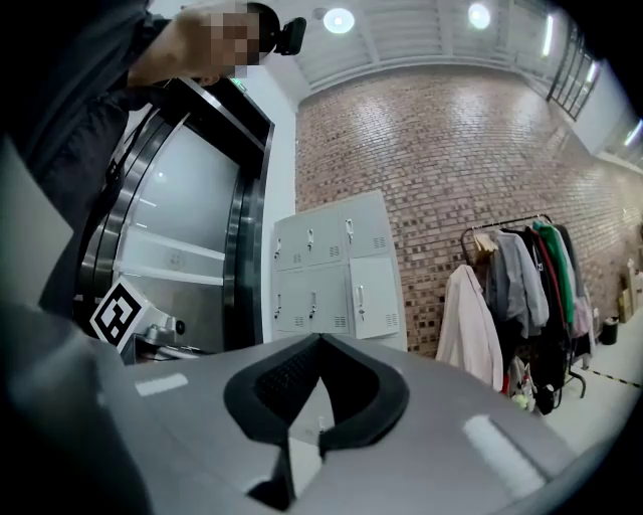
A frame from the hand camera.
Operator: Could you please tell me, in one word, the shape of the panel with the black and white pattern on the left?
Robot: Square
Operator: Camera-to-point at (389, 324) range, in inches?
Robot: 29.6 in
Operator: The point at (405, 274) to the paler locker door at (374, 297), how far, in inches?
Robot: 23.0 in
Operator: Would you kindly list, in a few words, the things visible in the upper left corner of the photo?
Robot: A person's arm, dark clothing, a black object
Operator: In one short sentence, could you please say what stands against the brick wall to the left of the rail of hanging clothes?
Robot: A set of pale grey lockers stands to the left of the clothes rail.
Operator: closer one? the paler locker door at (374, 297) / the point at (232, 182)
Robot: The paler locker door at (374, 297)
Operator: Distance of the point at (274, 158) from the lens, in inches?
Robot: 61.6 in
